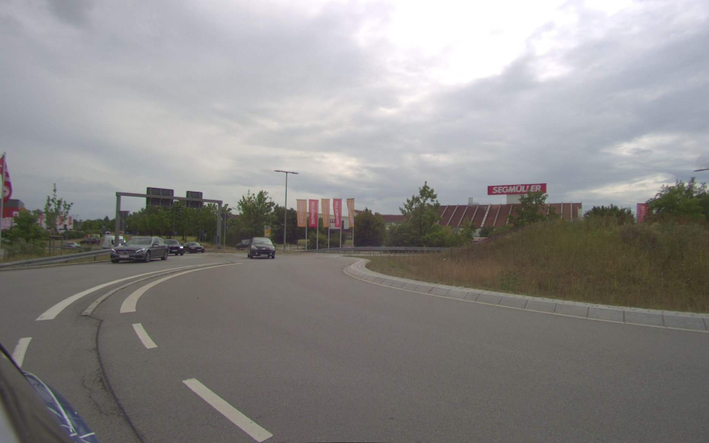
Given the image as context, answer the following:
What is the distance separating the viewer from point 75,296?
8.82 metres

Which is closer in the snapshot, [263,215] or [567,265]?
[567,265]

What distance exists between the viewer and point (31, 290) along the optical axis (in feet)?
32.9

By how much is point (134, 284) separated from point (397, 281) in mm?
7794

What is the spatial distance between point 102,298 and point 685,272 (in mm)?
14777

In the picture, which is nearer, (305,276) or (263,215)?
(305,276)

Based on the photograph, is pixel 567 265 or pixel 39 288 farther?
pixel 567 265

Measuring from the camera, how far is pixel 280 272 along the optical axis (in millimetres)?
15740

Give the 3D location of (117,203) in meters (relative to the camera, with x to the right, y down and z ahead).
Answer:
(-26.02, -1.83, 41.51)

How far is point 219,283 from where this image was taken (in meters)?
11.4

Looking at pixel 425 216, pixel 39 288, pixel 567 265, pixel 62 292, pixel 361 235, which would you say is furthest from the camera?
pixel 361 235

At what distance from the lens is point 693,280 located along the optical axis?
385 inches

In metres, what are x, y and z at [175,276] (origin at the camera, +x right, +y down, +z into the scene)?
(-6.45, 2.03, 13.70)

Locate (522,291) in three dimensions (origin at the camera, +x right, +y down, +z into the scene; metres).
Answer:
(5.08, 2.03, 10.80)

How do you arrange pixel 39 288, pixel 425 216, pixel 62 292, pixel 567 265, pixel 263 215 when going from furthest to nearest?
pixel 263 215
pixel 425 216
pixel 567 265
pixel 39 288
pixel 62 292

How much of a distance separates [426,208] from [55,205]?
39.5 meters

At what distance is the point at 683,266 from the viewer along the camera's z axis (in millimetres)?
10394

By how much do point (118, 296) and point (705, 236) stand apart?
17222mm

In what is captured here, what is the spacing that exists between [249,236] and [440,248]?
118 ft

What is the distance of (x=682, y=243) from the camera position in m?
11.9

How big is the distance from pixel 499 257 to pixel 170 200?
4043cm

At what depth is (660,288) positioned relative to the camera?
963 cm

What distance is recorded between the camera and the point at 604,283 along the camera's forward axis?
1030 cm
